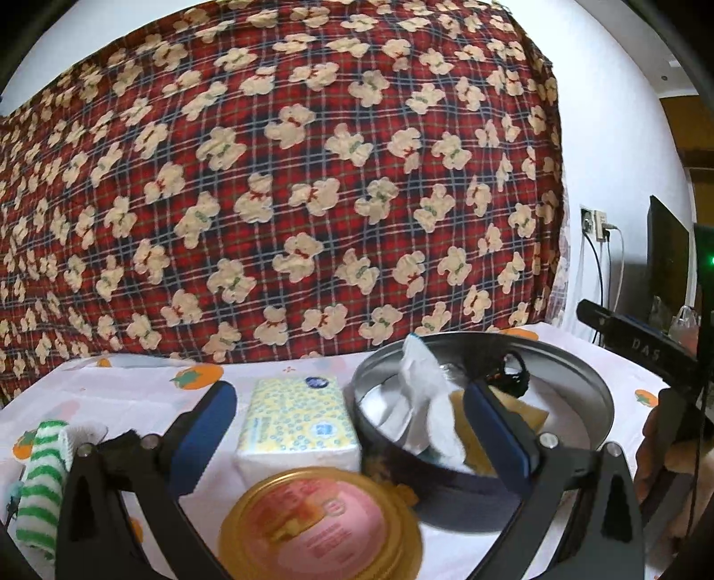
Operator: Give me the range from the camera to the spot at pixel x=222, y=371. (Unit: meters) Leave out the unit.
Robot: 0.414
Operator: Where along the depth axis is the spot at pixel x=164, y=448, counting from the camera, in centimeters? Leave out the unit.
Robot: 6.0
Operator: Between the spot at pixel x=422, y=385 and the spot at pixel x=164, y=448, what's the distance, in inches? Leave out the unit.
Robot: 9.2
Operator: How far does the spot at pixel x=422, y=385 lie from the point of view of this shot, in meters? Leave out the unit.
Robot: 0.252
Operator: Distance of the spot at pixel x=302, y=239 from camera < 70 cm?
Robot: Yes
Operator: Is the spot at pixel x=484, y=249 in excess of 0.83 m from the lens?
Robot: No
